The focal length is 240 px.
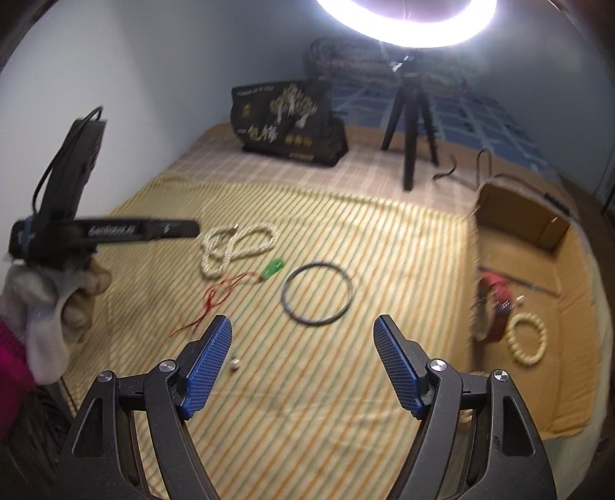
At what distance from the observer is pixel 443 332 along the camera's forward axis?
184mm

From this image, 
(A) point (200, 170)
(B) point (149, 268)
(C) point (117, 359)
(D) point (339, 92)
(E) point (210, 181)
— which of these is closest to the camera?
(C) point (117, 359)

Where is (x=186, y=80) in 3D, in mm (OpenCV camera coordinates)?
(-310, -466, 446)

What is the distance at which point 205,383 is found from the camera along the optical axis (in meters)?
0.08

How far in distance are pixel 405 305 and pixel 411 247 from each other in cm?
7.4

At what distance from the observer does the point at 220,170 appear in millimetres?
429

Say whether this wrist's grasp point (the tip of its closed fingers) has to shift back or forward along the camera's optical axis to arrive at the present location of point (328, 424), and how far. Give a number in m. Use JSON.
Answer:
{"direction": "forward", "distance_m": 0.026}

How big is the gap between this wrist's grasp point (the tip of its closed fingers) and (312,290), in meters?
0.11

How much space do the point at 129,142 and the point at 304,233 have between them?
471 mm

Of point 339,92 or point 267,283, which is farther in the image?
point 339,92

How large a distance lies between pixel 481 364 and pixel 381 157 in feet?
1.19

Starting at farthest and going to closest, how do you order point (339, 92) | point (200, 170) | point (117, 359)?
point (339, 92), point (200, 170), point (117, 359)

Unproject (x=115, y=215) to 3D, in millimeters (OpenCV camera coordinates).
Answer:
(-414, -90, 399)

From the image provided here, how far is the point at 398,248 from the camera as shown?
252mm

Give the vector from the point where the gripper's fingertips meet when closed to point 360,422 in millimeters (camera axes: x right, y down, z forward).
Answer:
(45, 97, 23)

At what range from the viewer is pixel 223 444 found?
5.93 inches

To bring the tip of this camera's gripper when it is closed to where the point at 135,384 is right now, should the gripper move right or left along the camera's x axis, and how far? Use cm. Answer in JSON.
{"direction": "left", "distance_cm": 6.1}

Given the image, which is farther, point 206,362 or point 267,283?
point 267,283

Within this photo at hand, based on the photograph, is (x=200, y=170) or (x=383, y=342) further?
(x=200, y=170)

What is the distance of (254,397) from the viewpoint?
178mm

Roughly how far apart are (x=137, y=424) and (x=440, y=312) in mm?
341

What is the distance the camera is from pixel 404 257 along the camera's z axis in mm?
244

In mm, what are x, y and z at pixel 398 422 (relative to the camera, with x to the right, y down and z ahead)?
(78, 134, 145)

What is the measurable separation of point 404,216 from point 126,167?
0.57m

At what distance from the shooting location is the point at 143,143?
1.383ft

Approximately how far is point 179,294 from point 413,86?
0.42m

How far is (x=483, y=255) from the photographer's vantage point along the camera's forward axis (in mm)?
218
